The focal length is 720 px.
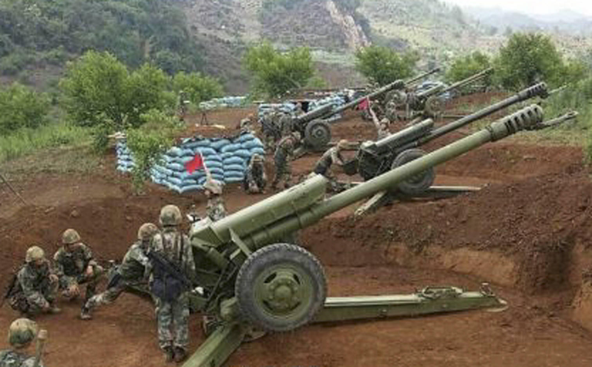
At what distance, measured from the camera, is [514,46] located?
103 ft

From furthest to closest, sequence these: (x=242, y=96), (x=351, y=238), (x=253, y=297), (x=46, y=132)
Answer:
(x=242, y=96) → (x=46, y=132) → (x=351, y=238) → (x=253, y=297)

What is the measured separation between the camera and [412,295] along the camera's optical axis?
691 cm

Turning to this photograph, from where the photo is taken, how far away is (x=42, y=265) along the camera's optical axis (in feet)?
24.7

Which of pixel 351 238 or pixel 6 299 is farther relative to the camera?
pixel 351 238

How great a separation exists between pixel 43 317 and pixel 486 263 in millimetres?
4944

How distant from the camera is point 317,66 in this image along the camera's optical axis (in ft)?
254

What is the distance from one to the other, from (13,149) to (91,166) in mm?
5422

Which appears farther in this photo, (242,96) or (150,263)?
(242,96)

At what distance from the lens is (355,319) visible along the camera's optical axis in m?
6.84

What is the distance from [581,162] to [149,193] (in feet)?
27.1

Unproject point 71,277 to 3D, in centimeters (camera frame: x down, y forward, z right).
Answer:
(105, 810, -252)

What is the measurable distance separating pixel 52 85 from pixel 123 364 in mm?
51077

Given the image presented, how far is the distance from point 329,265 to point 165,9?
229 feet

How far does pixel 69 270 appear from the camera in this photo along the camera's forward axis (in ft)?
26.6

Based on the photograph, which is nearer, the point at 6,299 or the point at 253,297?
the point at 253,297

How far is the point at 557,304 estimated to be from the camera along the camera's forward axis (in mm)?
7156

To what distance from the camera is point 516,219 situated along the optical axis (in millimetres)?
8586

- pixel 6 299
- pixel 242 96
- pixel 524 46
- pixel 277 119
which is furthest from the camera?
pixel 242 96

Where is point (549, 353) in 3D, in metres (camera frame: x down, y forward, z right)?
(1.41, 6.00, 2.11)

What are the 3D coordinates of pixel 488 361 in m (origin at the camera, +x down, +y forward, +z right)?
(1.46, 5.92, 1.58)

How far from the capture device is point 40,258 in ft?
24.3

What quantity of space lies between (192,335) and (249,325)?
905 mm
